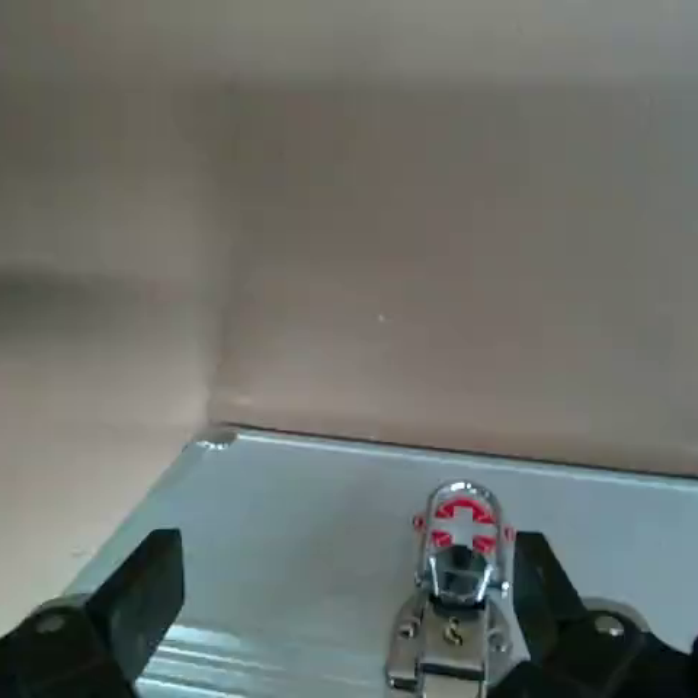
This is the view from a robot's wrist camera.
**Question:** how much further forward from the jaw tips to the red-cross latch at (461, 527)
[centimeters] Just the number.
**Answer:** 4.7

